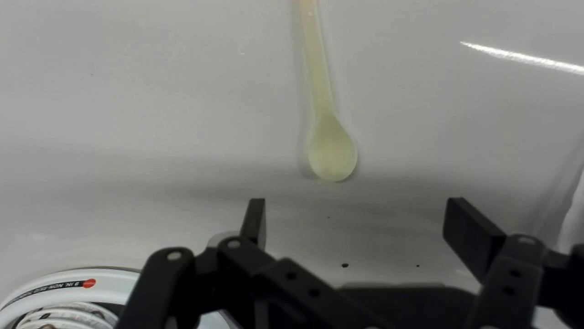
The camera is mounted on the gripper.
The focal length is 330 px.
**Question:** Is it the point at (239,98) or the point at (15,253) that's closer to the camera? Tell me briefly.
**Answer:** Closer: the point at (239,98)

**Question:** The point at (34,301) and the point at (228,50): which one is nearer to the camera? Tell me briefly.
**Answer:** The point at (228,50), I think.

**Question:** Locate the spoon with one point.
**Answer:** (325,109)

